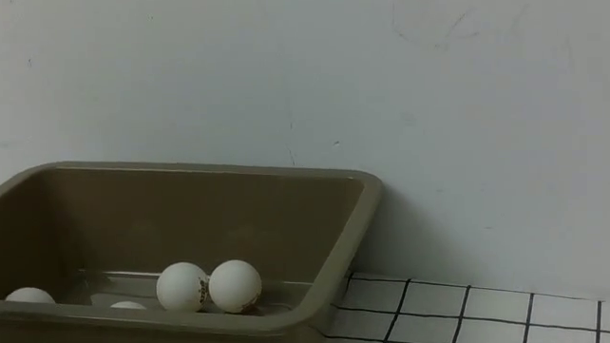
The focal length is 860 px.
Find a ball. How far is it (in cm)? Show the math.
Position in the image: (235, 283)
Opposite edges: (212, 299), (256, 272)
Span in pixels = sqrt((256 - 212)^2 + (299 - 272)^2) = 52 px
Real span ≈ 3.9 cm
Depth = focal length * real span / span in pixels = 860 * 3.9 / 52 = 64.5 cm
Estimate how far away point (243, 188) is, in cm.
67.5
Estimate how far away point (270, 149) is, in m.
0.68
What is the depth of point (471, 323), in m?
0.63
